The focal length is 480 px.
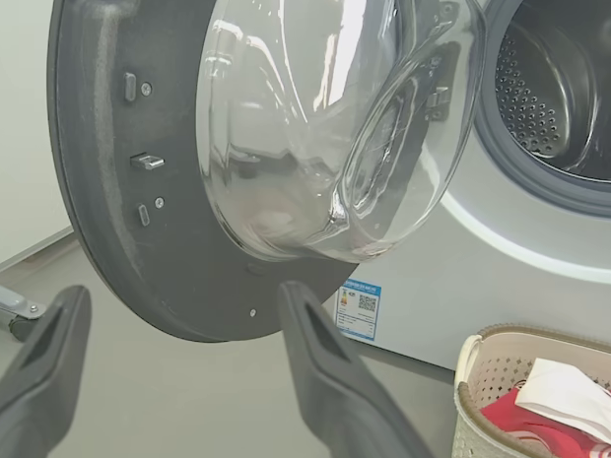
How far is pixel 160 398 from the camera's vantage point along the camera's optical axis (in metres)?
0.593

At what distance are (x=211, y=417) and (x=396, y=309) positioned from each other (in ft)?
1.106

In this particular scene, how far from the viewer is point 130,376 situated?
605 mm

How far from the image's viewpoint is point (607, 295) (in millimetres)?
689

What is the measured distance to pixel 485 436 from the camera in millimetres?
555

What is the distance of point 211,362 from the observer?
660 millimetres

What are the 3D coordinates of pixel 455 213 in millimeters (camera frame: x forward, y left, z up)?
(698, -190, 20)

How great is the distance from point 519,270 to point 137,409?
1.736 feet

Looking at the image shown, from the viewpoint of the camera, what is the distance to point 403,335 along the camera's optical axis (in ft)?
2.623

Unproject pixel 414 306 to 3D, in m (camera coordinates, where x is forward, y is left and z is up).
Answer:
(0.772, -0.156, -0.116)

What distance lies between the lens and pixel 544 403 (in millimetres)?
615

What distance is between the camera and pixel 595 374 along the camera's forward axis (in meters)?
0.706

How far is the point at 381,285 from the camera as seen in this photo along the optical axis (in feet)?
2.561

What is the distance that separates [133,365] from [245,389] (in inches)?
6.11

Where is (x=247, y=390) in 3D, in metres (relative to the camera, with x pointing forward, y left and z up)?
(0.639, 0.074, -0.216)
